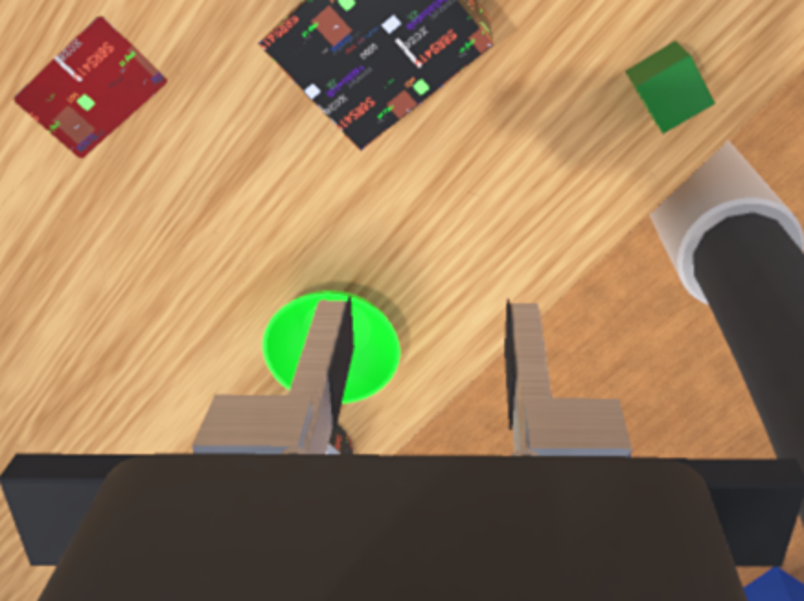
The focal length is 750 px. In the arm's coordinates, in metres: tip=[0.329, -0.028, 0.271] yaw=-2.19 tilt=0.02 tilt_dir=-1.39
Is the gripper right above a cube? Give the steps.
Cube: at (670, 87)
Where the gripper would land: (448, 38)
Error right in the picture ≈ 0.134 m
Error up in the picture ≈ -0.036 m
Picture right, in the arm's axes = (cos(yaw), sin(yaw)) = (cos(-2.19), sin(-2.19)) = (-0.580, -0.814)
Picture up, in the arm's axes = (-sin(yaw), cos(yaw)) = (0.814, -0.580)
Move = error right × picture right + error up × picture up = 0.134 × (-0.580, -0.814) + (-0.036) × (0.814, -0.580) = (-0.107, -0.088) m
Goal = tip + move = (0.329, -0.028) + (-0.107, -0.088) = (0.222, -0.116) m
Distance to move = √((-0.107)² + (-0.088)²) = 0.139 m
Lined up (within 0.02 m)? 0.139 ≥ 0.02, so no
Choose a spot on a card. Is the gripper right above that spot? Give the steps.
Card: at (91, 87)
Where the gripper would land: (448, 38)
Error right in the picture ≈ -0.226 m
Error up in the picture ≈ -0.055 m
Picture right, in the arm's axes = (cos(yaw), sin(yaw)) = (cos(-2.19), sin(-2.19)) = (-0.580, -0.814)
Picture up, in the arm's axes = (-sin(yaw), cos(yaw)) = (0.814, -0.580)
Move = error right × picture right + error up × picture up = -0.226 × (-0.580, -0.814) + (-0.055) × (0.814, -0.580) = (0.086, 0.216) m
Goal = tip + move = (0.329, -0.028) + (0.086, 0.216) = (0.415, 0.188) m
Distance to move = √(0.086² + 0.216²) = 0.232 m
Lined up (within 0.02 m)? 0.232 ≥ 0.02, so no
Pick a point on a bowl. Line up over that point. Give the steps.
Bowl: at (368, 351)
Where the gripper would land: (448, 38)
Error right in the picture ≈ -0.059 m
Error up in the picture ≈ -0.256 m
Picture right, in the arm's axes = (cos(yaw), sin(yaw)) = (cos(-2.19), sin(-2.19)) = (-0.580, -0.814)
Picture up, in the arm's axes = (-sin(yaw), cos(yaw)) = (0.814, -0.580)
Move = error right × picture right + error up × picture up = -0.059 × (-0.580, -0.814) + (-0.256) × (0.814, -0.580) = (-0.174, 0.197) m
Goal = tip + move = (0.329, -0.028) + (-0.174, 0.197) = (0.155, 0.169) m
Distance to move = √((-0.174)² + 0.197²) = 0.263 m
Lined up to begin with (within 0.02 m)? 0.263 ≥ 0.02, so no
